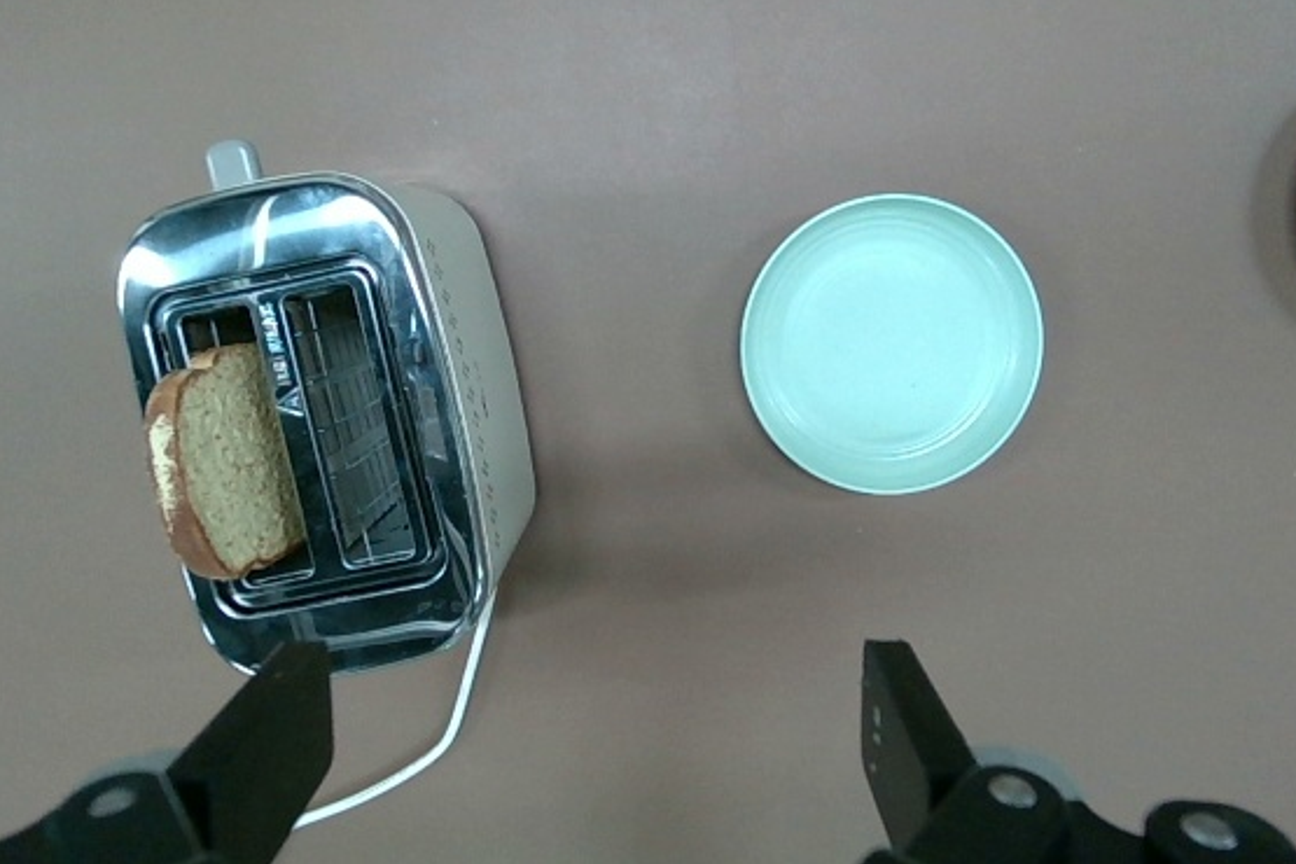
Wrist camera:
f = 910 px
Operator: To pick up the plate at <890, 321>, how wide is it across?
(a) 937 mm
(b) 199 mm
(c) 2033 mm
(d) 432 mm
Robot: b
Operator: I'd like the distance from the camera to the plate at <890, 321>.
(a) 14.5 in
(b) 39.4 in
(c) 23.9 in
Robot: c
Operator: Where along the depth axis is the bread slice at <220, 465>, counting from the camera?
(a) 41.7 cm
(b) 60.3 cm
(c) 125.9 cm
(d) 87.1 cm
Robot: a
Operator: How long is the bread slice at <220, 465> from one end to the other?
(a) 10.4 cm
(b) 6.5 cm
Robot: a
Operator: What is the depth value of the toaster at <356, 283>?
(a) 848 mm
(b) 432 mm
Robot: b
